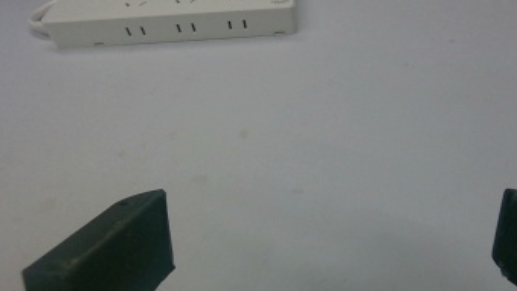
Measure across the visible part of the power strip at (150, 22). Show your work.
Real size ≈ 21.2 cm
Edges: (41, 22), (295, 22)
Size in pixels = 295 - 41 = 254 px
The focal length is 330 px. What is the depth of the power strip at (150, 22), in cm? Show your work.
Depth = focal length * real size / size in pixels = 330 * 21.2 / 254 = 27.5 cm
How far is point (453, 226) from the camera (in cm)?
17.1
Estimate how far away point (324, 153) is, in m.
0.20
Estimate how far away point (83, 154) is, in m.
0.21
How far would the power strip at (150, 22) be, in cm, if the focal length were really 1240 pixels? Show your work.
Depth = focal length * real size / size in pixels = 1240 * 21.2 / 254 = 103.5 cm
